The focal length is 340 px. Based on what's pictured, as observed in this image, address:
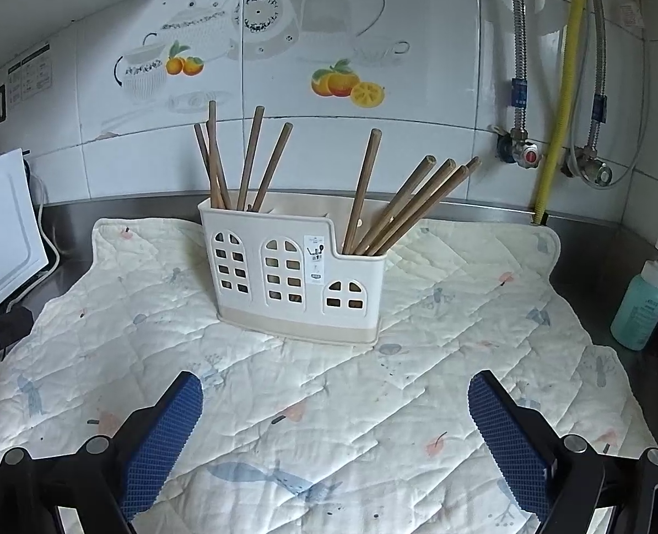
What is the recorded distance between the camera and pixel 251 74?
1.359 ft

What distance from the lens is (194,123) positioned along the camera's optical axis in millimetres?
452

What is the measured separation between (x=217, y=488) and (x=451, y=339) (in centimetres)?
28.4

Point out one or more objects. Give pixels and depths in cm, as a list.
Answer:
- white holder (293, 278): 33.2 cm
- quilted mat (334, 429): 25.9 cm

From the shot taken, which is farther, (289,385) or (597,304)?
(597,304)

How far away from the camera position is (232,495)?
20.0 centimetres

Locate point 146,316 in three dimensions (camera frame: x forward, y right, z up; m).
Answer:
(0.390, -0.235, -0.062)

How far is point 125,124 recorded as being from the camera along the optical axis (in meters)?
0.45

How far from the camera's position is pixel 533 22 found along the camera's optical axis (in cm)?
32.7

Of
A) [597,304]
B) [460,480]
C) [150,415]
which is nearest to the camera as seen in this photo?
[150,415]

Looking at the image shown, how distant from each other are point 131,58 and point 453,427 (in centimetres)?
65.2

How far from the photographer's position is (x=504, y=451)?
7.7 centimetres

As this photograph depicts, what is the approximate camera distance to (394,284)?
0.47 meters

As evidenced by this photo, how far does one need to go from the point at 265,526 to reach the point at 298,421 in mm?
99

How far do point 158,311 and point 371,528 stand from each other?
35.5 centimetres

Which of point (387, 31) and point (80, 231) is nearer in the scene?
point (387, 31)

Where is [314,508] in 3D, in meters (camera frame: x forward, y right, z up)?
(0.195, -0.010, -0.169)

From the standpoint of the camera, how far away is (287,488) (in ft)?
0.69
